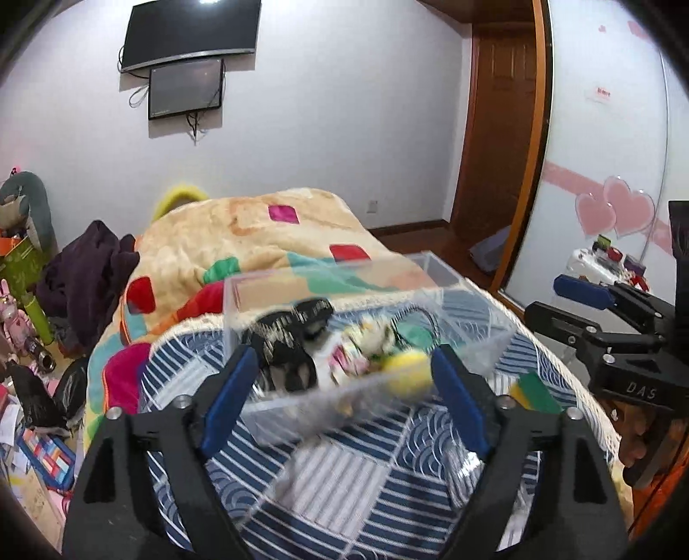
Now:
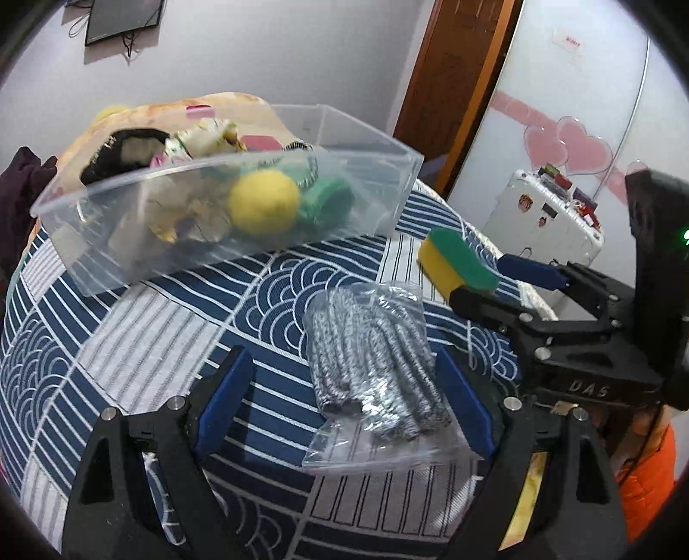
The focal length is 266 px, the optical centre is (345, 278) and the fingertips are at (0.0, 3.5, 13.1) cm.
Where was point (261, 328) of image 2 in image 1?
[414, 464]
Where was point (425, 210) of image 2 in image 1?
[516, 352]
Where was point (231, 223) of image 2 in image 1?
[391, 396]
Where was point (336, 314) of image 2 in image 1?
[462, 452]
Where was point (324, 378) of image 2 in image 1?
[457, 492]
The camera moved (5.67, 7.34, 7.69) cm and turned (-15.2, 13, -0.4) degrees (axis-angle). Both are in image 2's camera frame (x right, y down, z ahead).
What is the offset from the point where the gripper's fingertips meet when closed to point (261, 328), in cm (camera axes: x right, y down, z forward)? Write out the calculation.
Match in image 1: (414, 464)
Lens distortion: too large to triangulate
Depth by eye ≈ 13.7 cm
Right of the camera ≈ -4.6 cm
Down from the camera ≈ 2.7 cm
From the fingertips = (right, down, depth) - fingertips = (-4.6, 2.7, 13.7) - (0.0, 3.5, 13.1) = (-4.6, -0.8, 0.6) cm
Between the fingers? maybe
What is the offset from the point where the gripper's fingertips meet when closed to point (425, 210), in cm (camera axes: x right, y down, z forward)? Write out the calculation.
Match in image 1: (516, 352)
Lens distortion: too large to triangulate
Depth by eye ≈ 25.9 cm
Right of the camera ≈ 8.2 cm
Down from the camera ≈ -7.0 cm
From the fingertips = (right, down, depth) - fingertips = (8.2, -7.0, 25.9) - (0.0, 3.5, 13.1) = (8.2, -10.5, 12.8) cm
Between the fingers? no
